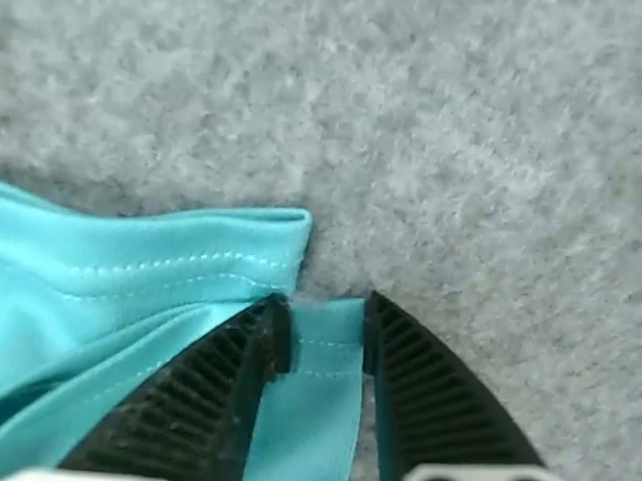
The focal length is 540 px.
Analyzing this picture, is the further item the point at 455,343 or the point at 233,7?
the point at 455,343

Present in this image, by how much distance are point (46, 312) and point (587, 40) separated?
4.81 inches

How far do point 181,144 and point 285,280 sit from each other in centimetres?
3.6

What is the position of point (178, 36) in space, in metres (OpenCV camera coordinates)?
(-0.026, -0.037, 0.098)

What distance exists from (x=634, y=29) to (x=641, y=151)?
25 millimetres

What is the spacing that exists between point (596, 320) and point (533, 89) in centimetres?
5.9

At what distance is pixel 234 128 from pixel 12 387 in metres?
0.073

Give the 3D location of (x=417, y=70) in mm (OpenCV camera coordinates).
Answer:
(19, -33, 105)

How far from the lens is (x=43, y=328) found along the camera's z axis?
0.376 ft

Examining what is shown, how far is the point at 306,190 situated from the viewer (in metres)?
0.111

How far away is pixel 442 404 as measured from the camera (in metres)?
0.094

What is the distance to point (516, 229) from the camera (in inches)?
4.69

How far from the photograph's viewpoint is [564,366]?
134mm

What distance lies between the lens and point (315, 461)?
5.27 inches

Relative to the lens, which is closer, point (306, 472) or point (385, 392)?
point (385, 392)

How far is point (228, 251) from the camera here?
0.113m

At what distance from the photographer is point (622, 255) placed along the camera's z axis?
0.124 meters

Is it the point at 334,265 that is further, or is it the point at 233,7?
the point at 334,265

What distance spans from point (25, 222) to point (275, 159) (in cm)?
5.0

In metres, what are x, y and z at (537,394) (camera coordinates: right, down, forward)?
(0.055, 0.039, 0.137)

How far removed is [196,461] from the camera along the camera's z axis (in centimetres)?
8.4
